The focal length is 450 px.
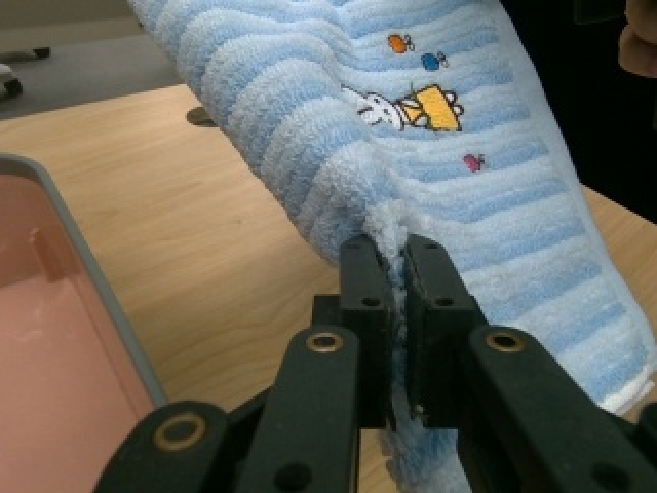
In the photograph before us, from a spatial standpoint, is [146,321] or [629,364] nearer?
[629,364]

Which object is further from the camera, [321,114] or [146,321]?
[146,321]

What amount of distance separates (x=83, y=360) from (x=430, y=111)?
0.744ft

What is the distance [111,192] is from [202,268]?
0.392 feet

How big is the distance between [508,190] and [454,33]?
7.7 centimetres

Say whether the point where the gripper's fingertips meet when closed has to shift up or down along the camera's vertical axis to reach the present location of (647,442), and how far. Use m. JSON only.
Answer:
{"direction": "down", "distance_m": 0.017}

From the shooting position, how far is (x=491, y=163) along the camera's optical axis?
17.9 centimetres

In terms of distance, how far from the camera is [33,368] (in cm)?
24.8

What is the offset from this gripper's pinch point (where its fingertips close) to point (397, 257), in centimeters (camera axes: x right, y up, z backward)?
(0.3, 0.5, 0.4)

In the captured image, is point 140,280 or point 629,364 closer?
point 629,364

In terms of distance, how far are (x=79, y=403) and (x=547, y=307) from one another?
23.2 cm

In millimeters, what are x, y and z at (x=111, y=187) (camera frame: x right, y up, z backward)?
(-178, 48, -372)

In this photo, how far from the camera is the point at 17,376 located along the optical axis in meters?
0.24

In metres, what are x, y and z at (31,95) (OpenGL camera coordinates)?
(-1.050, 0.535, -1.604)

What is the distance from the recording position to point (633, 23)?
0.18 metres

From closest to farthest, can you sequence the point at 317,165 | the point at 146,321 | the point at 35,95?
the point at 317,165 → the point at 146,321 → the point at 35,95

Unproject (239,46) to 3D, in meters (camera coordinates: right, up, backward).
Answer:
(-0.029, 0.065, -0.145)

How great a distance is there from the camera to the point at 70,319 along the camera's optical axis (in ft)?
0.89

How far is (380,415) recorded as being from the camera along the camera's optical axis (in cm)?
8.2

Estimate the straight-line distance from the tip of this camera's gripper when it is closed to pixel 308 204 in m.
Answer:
0.03

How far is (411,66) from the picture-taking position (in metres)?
0.19

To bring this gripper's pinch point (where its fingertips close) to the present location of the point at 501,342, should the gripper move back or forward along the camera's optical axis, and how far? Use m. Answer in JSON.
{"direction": "back", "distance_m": 0.042}

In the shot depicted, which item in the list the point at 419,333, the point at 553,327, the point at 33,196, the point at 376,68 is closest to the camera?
the point at 419,333

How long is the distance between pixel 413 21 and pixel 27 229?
246 mm

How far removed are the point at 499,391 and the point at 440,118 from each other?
14.6 centimetres

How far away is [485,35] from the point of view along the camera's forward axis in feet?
0.65

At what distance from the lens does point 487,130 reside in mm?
184
